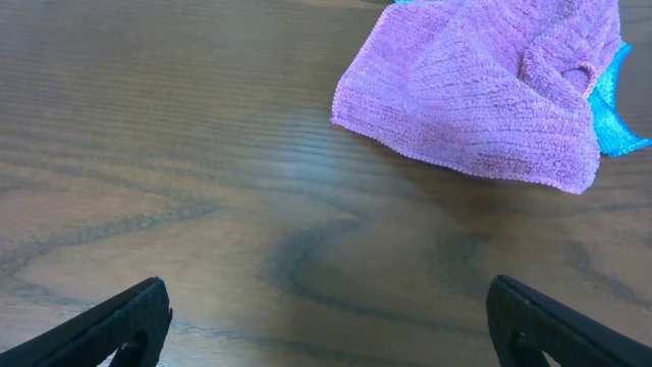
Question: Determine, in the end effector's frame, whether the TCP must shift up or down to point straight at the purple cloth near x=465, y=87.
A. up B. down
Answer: A

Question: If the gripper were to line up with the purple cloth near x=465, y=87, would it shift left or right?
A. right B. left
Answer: A

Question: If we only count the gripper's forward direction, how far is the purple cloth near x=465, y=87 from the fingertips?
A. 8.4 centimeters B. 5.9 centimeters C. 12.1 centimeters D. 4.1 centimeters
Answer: C

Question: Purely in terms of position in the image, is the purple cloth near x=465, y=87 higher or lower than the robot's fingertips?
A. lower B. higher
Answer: B

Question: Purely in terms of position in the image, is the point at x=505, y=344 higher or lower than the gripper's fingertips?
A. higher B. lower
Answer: B

